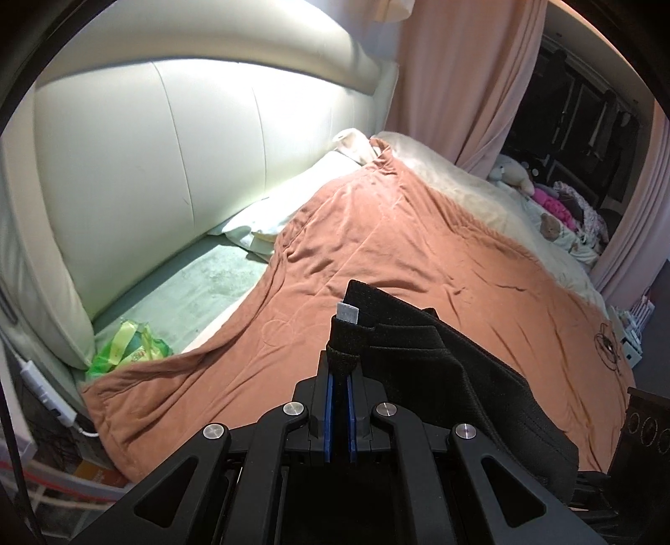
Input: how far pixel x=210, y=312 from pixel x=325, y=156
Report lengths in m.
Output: Approx. 0.561 m.
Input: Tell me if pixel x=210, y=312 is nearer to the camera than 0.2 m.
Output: No.
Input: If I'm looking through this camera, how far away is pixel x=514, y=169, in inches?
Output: Approx. 46.3 in.
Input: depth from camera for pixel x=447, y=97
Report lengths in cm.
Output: Approx. 101.2 cm.
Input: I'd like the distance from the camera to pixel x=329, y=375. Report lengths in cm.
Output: Approx. 9.7 cm.
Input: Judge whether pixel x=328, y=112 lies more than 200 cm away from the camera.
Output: No.
